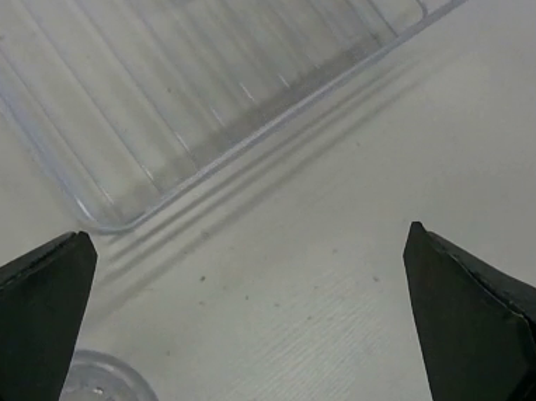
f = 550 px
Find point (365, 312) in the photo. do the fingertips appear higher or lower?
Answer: higher
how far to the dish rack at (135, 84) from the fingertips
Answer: ~0.262 metres
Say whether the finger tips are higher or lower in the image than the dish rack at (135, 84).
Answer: lower
